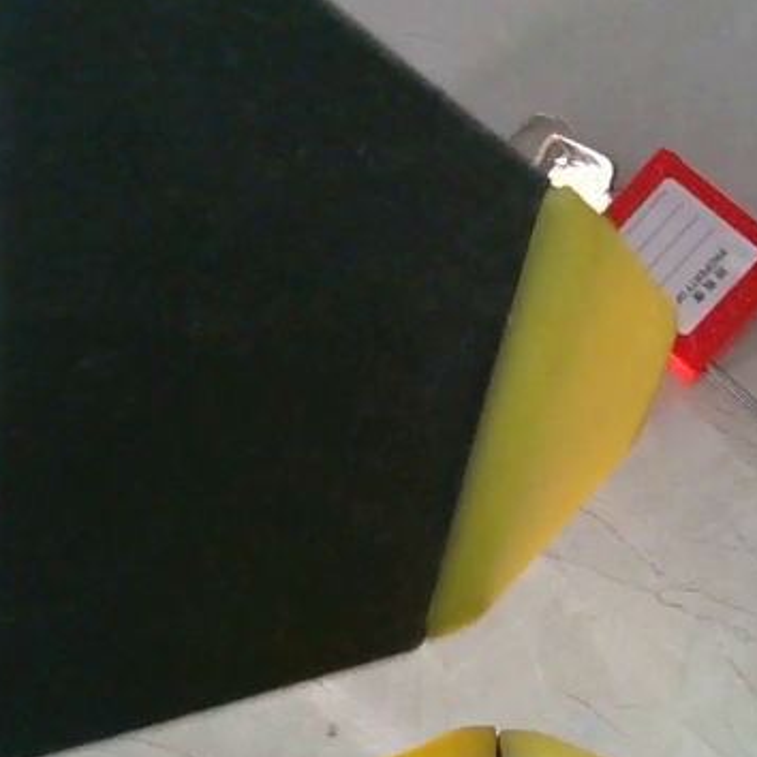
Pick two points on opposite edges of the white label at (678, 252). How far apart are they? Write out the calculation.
Real size ≈ 3.0 cm
Edge pixels: (636, 212), (724, 296)
Apparent size = √((724 − 636)² + (296 − 212)²) = 122 px
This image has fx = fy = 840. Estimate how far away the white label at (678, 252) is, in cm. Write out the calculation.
Depth = focal length × real size ÷ apparent size = 840 × 3.0 ÷ 122 = 20.7 cm
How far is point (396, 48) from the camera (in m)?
0.244
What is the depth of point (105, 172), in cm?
4.2
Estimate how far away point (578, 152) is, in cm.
23.0
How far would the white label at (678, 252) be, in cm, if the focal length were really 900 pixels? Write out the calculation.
Depth = focal length × real size ÷ apparent size = 900 × 3.0 ÷ 122 = 22.1 cm
